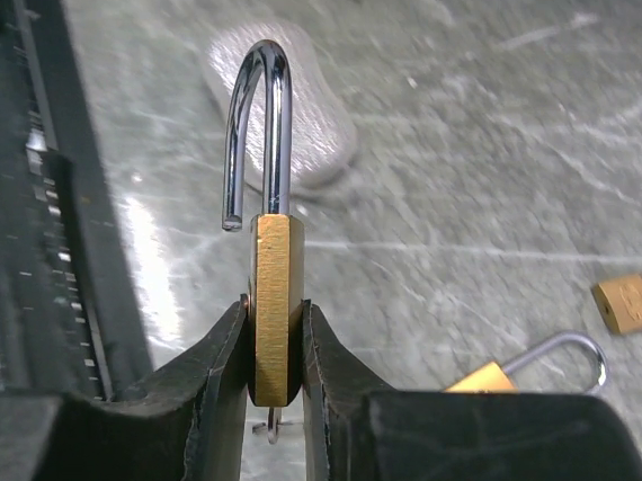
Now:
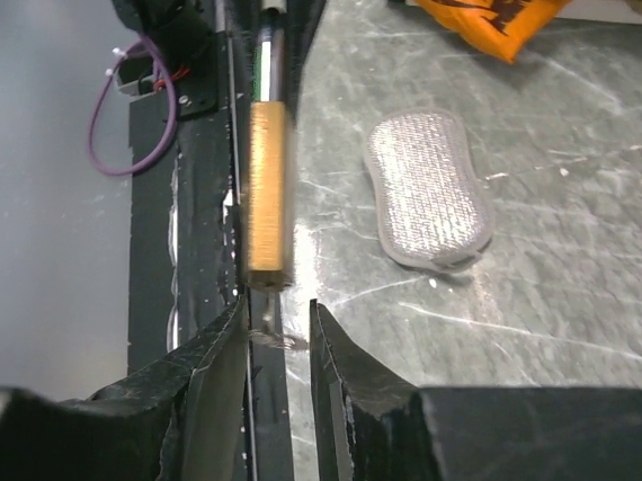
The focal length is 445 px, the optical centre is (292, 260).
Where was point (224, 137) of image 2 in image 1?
[16, 65]
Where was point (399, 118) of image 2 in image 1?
[239, 32]
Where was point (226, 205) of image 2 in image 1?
[33, 149]
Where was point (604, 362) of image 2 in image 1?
[474, 262]
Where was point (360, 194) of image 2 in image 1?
[207, 121]
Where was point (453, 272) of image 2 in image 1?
[322, 194]
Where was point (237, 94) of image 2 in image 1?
[28, 11]
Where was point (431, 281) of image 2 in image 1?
[300, 207]
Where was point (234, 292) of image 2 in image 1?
[63, 256]
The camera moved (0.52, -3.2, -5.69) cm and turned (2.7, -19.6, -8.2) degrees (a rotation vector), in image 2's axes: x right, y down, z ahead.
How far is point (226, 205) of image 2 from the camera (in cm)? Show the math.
In image 1: (33, 149)
Lens distortion: small
Corrected for the turn = (33, 149) rotated by (-2.7, 19.6, 8.2) degrees = (224, 161)
Disparity in y = 161 - 205 = -44 px
Pixels from centre = 161 - 260 = -99 px
Depth = (focal length * move down - pixels from centre * move ahead) / disparity = (445 * (-3.2) - (-99) * (-5.69)) / (-44) = (-1424 - 563.31) / (-44) = -1987.31 / (-44) = 45.2 cm
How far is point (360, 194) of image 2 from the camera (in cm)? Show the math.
In image 1: (207, 121)
Lens distortion: small
Corrected for the turn = (207, 121) rotated by (-2.7, 19.6, 8.2) degrees = (379, 144)
Disparity in y = 144 - 194 = -50 px
Pixels from centre = 144 - 260 = -116 px
Depth = (focal length * move down - pixels from centre * move ahead) / disparity = (445 * (-3.2) - (-116) * (-5.69)) / (-50) = (-1424 - 660.04) / (-50) = -2084.04 / (-50) = 41.7 cm
